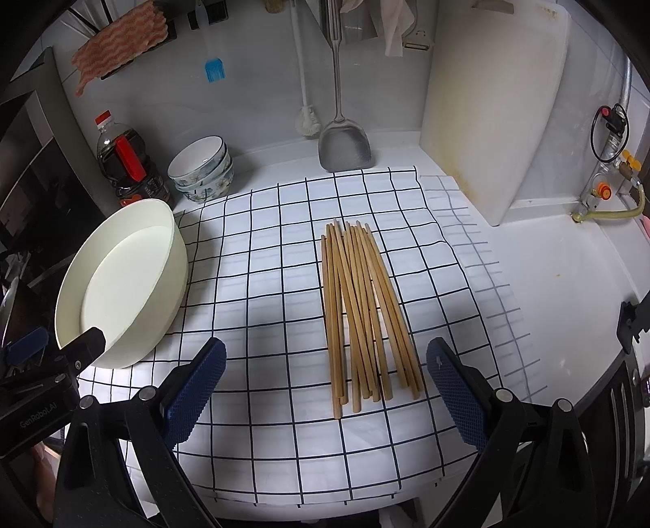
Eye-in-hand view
Query: Can you tell how far the round tub at pixel [122, 284] is from the camera (centimeters)?
Result: I'd estimate 30.6 cm.
Query: The checked cloth at pixel [264, 252]: how much farther than the spot at pixel [336, 384] (centimeters)?
Result: 10.4 cm behind.
Query: distance camera the bottle at pixel [130, 163]
In centimeters, please.
Result: About 29.5 cm from the camera.
Query: Is the spot at pixel [234, 459] or is the spatula at pixel [345, 146] the farther one from the camera?
Result: The spatula at pixel [345, 146] is the farther one.
Query: Check whether the distance from the camera to the spot at pixel [311, 99] exceeds 20 cm.
Result: Yep.
Query: At what distance from the camera does the spot at pixel [427, 425] appear (centimeters)?
Result: The depth is 20.7 cm.
Query: Estimate the camera's range to the spot at pixel [256, 254]. In centimeters, please.
Result: Around 34.5 cm.
Query: Report the point-to-point distance between the spatula at pixel [345, 146] and the bottle at pixel [130, 163]. In centimeters, please.
Result: They're about 38.0 cm apart.
